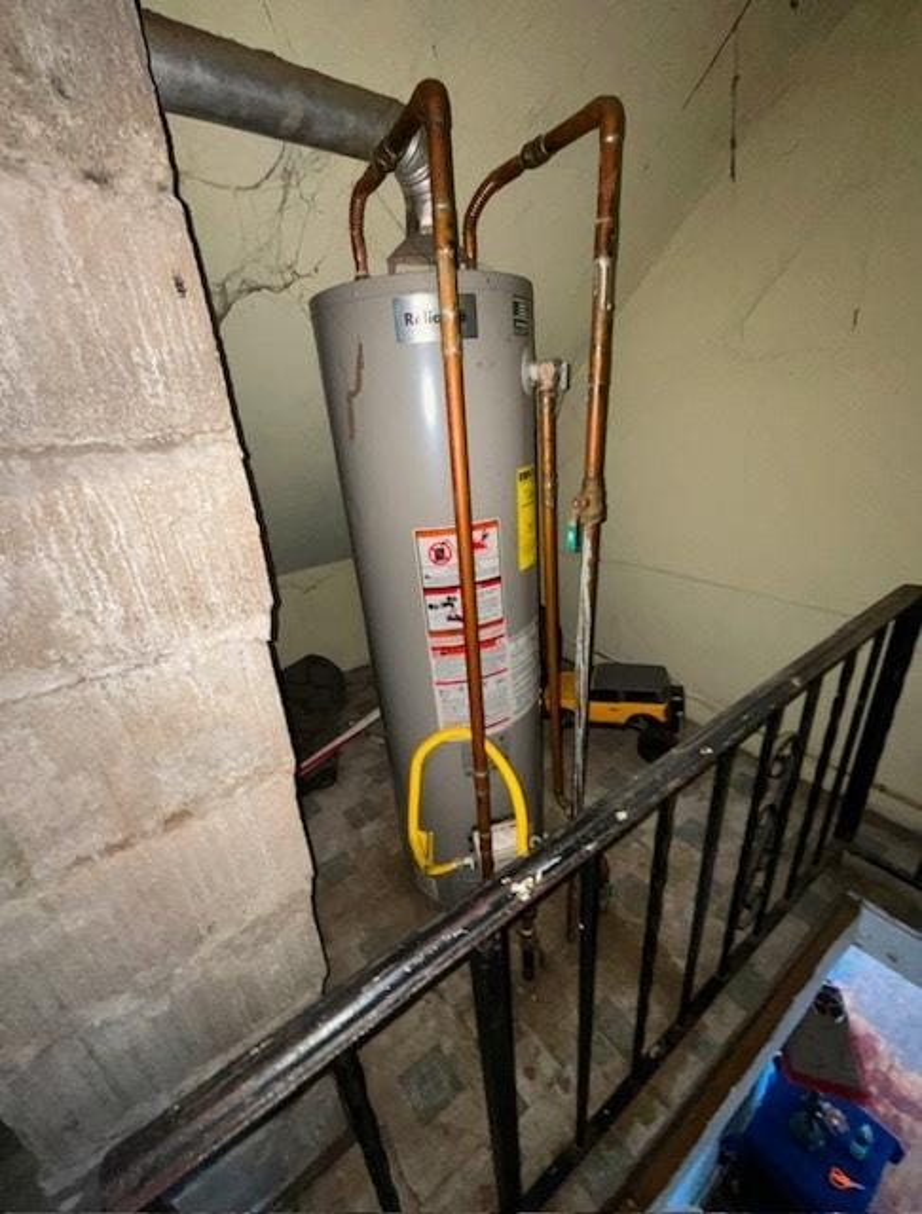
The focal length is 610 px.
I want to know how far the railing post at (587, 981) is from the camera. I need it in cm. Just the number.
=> 107.2
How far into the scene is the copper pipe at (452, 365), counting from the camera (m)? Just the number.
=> 1.204
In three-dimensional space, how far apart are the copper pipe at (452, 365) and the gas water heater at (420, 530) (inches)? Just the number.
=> 15.7
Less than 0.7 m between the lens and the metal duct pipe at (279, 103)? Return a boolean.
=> false
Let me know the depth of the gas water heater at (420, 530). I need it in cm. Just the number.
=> 146.0
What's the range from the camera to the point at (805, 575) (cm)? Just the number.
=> 212.6
